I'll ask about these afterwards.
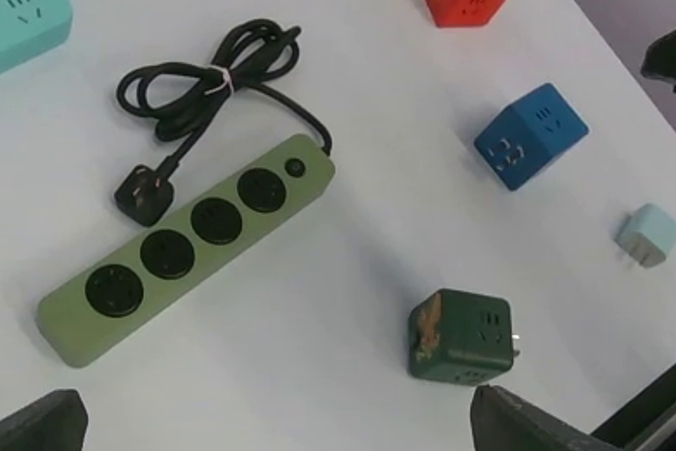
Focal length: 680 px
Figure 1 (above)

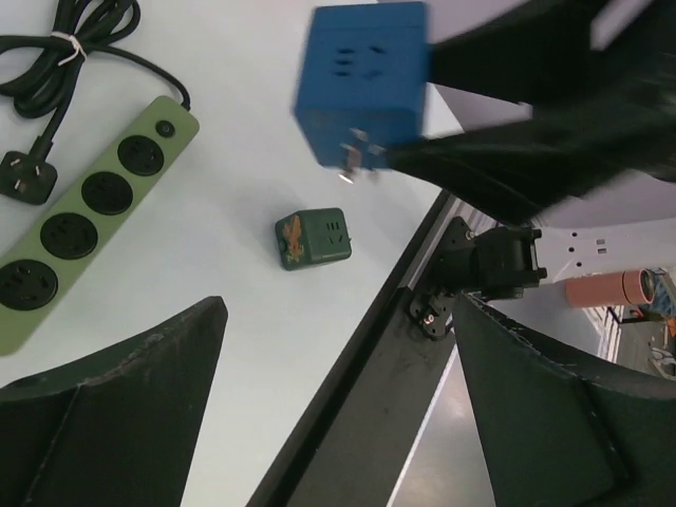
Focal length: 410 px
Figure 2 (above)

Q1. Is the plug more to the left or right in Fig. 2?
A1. left

